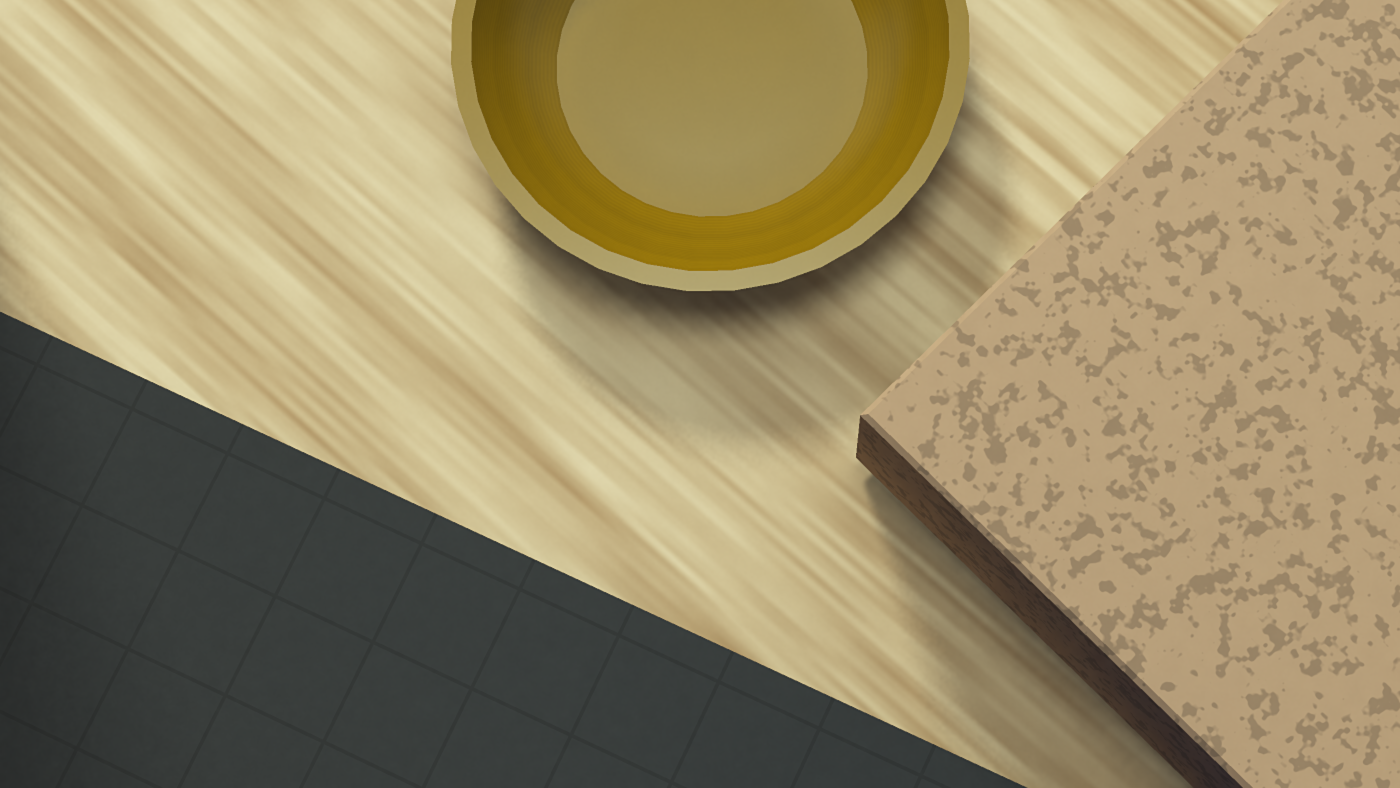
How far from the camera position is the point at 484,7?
1.519 feet

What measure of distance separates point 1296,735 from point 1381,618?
0.020 metres

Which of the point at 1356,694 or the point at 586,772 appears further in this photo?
the point at 586,772

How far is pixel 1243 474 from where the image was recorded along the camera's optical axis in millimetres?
425

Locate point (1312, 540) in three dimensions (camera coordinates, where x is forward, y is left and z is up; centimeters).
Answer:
(42.3, -8.3, -2.0)

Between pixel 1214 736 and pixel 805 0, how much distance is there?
0.429 feet

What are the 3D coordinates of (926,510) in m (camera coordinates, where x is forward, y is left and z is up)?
(0.446, -0.032, -0.017)

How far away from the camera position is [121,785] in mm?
452

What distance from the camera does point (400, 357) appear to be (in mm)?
467

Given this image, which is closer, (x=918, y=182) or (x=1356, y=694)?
(x=1356, y=694)

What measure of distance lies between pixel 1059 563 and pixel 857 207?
2.59 inches

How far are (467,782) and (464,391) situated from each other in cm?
5.9

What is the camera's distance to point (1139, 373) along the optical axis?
0.429 meters

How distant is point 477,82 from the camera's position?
459mm

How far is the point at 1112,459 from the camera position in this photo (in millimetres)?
426

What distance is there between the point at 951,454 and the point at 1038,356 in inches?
0.72

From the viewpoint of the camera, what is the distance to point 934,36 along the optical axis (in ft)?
1.514

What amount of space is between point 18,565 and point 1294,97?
0.648ft

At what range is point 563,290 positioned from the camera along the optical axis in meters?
0.468

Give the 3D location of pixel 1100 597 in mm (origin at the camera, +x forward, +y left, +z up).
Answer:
(422, -54, -28)
